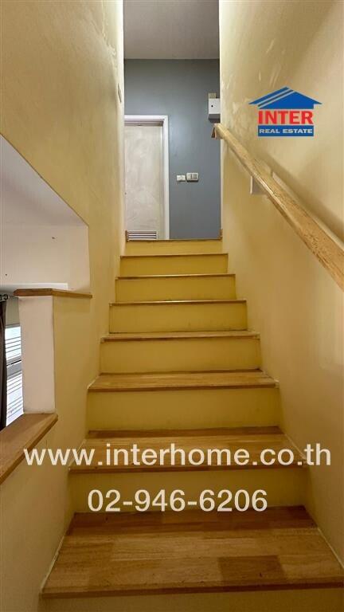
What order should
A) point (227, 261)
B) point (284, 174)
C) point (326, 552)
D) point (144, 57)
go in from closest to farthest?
point (326, 552) < point (284, 174) < point (227, 261) < point (144, 57)

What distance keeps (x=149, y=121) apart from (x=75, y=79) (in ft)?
11.1

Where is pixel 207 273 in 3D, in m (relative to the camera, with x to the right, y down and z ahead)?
(0.29, -0.26, 2.57)

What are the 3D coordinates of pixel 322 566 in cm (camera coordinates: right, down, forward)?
(47, 81, 99)

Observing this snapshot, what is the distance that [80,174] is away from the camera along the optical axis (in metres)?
1.42

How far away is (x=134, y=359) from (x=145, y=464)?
64 cm

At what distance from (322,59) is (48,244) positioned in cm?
133

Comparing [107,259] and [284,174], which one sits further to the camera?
[107,259]

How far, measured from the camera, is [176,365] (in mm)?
1763

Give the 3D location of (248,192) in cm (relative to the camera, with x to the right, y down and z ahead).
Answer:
(48, -71, 198)

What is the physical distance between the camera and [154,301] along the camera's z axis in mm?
2176

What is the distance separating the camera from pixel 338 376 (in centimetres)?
100

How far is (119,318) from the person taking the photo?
2066 millimetres

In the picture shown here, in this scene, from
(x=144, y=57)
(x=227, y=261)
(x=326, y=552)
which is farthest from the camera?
(x=144, y=57)

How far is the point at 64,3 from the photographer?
117 cm

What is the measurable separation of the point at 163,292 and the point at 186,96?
3.41 m

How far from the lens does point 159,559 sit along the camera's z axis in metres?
1.03

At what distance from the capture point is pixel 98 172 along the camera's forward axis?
178 centimetres

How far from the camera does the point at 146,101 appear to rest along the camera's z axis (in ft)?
14.1

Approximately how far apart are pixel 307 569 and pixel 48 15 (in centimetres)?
193

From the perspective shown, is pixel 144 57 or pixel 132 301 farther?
pixel 144 57

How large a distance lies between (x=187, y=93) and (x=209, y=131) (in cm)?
59
